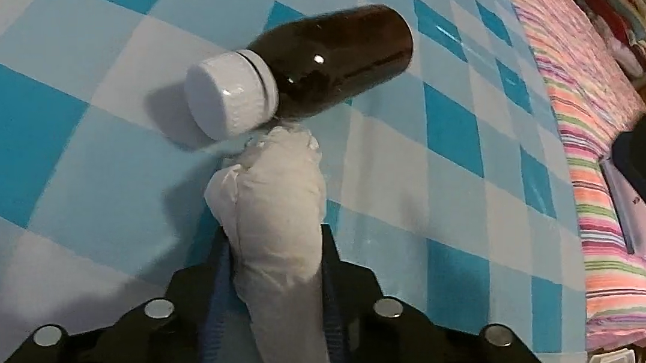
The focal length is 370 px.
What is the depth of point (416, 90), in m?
0.226
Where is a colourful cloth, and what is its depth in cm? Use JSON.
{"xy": [586, 111], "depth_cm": 41.2}
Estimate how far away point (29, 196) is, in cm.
11.1
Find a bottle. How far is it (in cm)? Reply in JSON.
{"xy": [305, 65], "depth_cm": 14.2}
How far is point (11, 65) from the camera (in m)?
0.126
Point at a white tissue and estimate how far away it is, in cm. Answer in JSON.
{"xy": [266, 201], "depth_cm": 10.9}
